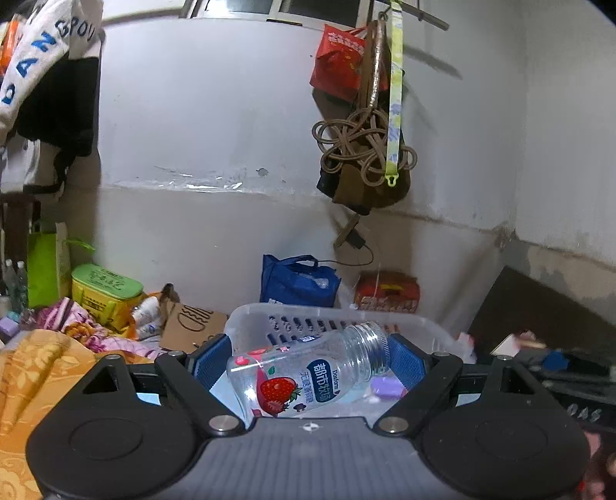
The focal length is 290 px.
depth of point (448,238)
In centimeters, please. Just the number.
109.2
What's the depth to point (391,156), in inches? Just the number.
26.0
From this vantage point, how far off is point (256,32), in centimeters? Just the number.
73.4
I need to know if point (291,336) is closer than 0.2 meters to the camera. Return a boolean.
False
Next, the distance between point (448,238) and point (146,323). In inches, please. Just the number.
47.8
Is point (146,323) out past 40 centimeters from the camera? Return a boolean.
True
